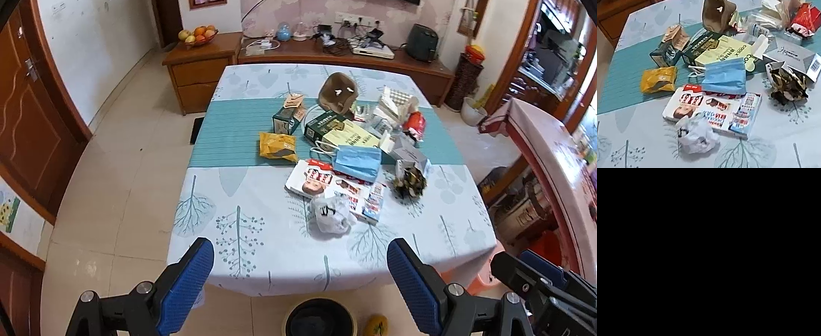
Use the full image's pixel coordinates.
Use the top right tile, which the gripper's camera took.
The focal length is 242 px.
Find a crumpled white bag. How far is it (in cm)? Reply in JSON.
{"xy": [696, 137], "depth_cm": 37.1}
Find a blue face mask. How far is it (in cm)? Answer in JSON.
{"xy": [725, 76], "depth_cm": 42.5}
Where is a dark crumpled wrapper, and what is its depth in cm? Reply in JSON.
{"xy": [788, 85], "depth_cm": 37.0}
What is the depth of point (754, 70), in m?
0.473
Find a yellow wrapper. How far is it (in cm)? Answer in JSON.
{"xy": [657, 80], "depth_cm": 47.9}
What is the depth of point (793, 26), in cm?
45.8
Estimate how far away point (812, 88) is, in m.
0.416
